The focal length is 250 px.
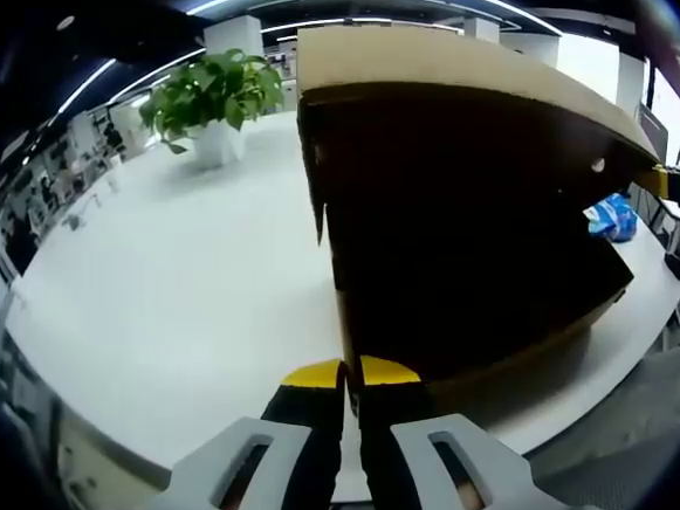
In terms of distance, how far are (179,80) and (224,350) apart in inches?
21.30

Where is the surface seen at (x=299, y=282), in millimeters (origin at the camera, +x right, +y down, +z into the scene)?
(-45, 30, 270)

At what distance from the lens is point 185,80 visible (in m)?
0.347

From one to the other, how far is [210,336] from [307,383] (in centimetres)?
18.8

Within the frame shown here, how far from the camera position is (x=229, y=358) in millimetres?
207

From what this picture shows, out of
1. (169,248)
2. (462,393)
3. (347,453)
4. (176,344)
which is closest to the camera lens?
(347,453)

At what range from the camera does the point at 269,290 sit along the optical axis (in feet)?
0.867

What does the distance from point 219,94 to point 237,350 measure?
1.638ft

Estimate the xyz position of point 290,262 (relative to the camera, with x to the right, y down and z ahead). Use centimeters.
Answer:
(-5.9, 0.9, 29.2)

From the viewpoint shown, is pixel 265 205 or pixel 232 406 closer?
pixel 232 406

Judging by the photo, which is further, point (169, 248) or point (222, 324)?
point (169, 248)

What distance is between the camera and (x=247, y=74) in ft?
1.450

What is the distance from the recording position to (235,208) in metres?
0.394

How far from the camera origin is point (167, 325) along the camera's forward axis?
233mm

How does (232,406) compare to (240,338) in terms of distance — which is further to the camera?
(240,338)

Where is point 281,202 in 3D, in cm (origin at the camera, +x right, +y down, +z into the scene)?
(-9.6, -8.5, 39.1)

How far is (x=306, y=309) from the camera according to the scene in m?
0.243

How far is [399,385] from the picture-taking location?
3.17 inches

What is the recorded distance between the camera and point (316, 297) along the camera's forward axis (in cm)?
25.3

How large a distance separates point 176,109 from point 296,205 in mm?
372

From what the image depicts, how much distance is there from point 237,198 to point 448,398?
0.438 meters

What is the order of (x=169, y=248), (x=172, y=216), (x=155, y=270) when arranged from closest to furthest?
1. (x=155, y=270)
2. (x=169, y=248)
3. (x=172, y=216)

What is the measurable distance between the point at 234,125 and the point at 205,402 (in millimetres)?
483
